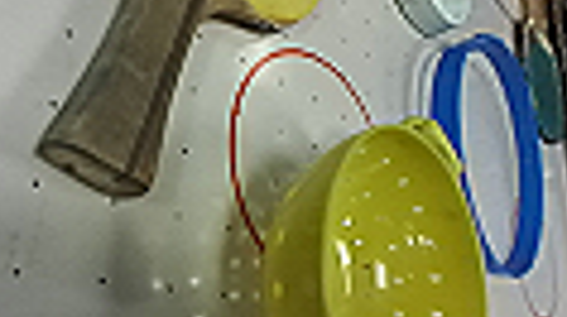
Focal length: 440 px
1. Estimate the distance that separates the point at (x=319, y=208) and the point at (x=338, y=103). In mm, please. Roughly is fine.
about 129 mm
2. Estimate the distance that separates the point at (x=136, y=88) and the point at (x=482, y=60). In mm, please. Roughly is fine.
about 398 mm
3. Estimate the distance that separates the point at (x=36, y=93) and the point at (x=228, y=180). In mm, please. Roughly is fine.
about 80 mm
4. For this image, determine the depth of the point at (x=136, y=88). In mm, please. Roughly is fine.
about 127 mm
